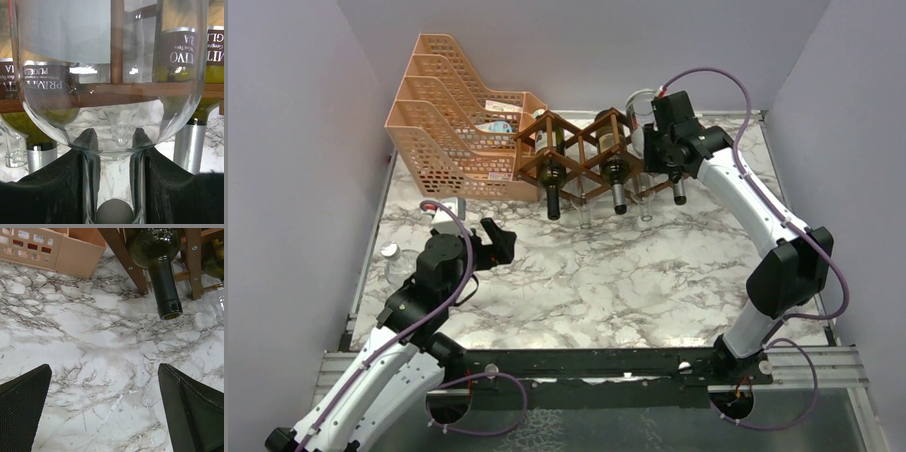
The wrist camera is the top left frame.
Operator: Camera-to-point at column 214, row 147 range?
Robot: 33.5 cm
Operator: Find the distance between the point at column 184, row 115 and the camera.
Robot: 9.7 cm
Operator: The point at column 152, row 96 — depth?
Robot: 8.6 cm
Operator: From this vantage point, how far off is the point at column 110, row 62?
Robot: 8.1 cm
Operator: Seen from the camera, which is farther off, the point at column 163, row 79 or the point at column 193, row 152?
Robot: The point at column 193, row 152
